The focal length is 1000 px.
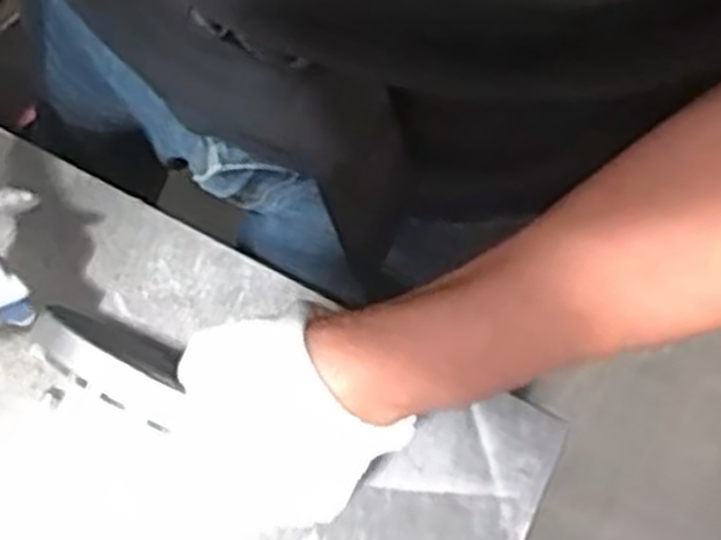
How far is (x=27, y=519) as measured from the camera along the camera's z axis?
533 millimetres

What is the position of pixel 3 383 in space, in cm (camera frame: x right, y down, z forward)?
(-19.6, 6.5, 52.8)

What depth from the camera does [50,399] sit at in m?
0.534

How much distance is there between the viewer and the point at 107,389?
0.442m

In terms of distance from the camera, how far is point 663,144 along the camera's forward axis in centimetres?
36.8

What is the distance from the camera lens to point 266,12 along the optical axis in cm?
30.1

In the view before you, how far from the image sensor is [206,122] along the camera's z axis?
373 mm

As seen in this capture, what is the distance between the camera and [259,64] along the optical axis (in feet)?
1.164

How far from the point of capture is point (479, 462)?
1.983ft

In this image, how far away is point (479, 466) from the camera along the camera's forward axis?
1.981 feet
